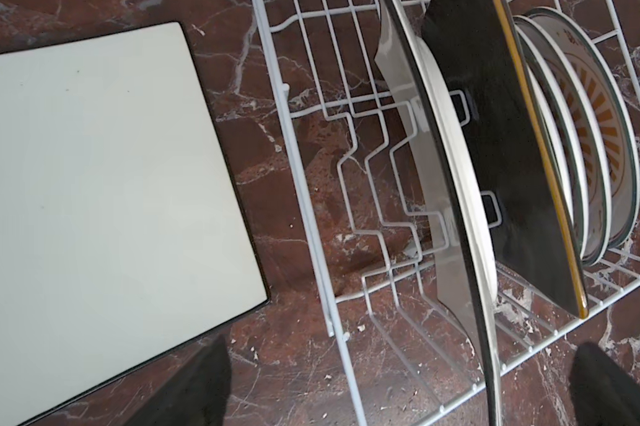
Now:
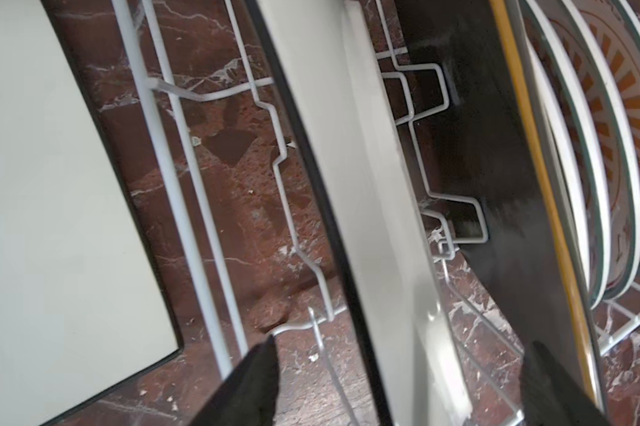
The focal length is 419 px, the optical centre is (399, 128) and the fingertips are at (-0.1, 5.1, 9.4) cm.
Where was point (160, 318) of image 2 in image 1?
[255, 276]
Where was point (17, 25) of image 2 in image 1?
[169, 59]
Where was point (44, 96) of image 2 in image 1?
[181, 108]
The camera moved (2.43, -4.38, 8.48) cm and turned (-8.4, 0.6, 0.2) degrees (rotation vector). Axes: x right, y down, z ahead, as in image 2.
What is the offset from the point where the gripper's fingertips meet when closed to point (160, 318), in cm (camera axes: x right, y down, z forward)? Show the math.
Match in image 1: (255, 276)
Lens distortion: small
With the camera's turn undone = (255, 276) rotated by (8.4, -0.6, -0.2) degrees = (256, 211)
Disparity in y = 211 - 318 = -107 px
Pixels from centre = 211 - 128 = 83 px
Depth = (focal length * move down - pixels from centre * move ahead) / disparity = (419 * (-4.38) - 83 * 8.48) / (-107) = (-1835.22 - 703.84) / (-107) = -2539.06 / (-107) = 23.7 cm
Right of the camera: about -13.5 cm
Down from the camera: about 10.1 cm
From the fingertips = (right, down, depth) - fingertips = (-13.5, 10.1, 23.7) - (-0.1, 5.1, 9.4) = (-13.4, 5.0, 14.3) cm
Between the fingers? no
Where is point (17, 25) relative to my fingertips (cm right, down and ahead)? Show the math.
Match in image 1: (169, 59)
Lens distortion: small
With the camera's turn undone = (169, 59) rotated by (8.4, -0.6, -0.2) degrees = (154, -6)
Disparity in x = 154 - 17 = 137 px
Pixels from centre = 154 - 399 = -245 px
Depth = (focal length * move right - pixels from centre * move ahead) / disparity = (419 * 2.43 - (-245) * 8.48) / 137 = (1018.17 - (-2077.6)) / 137 = 3095.77 / 137 = 22.6 cm
Right of the camera: about -20.7 cm
Down from the camera: about -5.3 cm
From the fingertips = (right, down, depth) - fingertips = (-20.7, -5.3, 22.6) - (-0.1, 5.1, 9.4) = (-20.6, -10.4, 13.2) cm
Between the fingers? no
